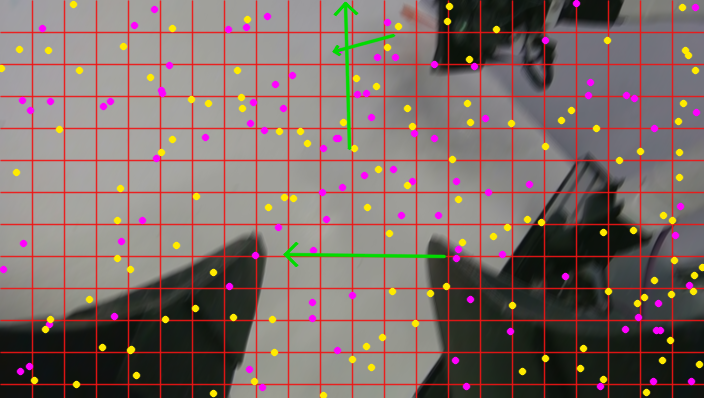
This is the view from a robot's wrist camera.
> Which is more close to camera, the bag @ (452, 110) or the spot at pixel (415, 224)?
The spot at pixel (415, 224)
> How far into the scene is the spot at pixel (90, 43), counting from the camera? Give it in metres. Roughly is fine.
0.43 meters
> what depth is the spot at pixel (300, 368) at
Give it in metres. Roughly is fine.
0.36 meters
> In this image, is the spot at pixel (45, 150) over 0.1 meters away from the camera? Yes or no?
Yes
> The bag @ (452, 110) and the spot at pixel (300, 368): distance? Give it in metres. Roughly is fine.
0.50 meters
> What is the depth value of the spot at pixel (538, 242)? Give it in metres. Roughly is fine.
0.57 meters
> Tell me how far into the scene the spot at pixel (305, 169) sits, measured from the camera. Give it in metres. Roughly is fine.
0.47 meters
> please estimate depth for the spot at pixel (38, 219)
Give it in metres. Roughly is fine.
0.33 meters
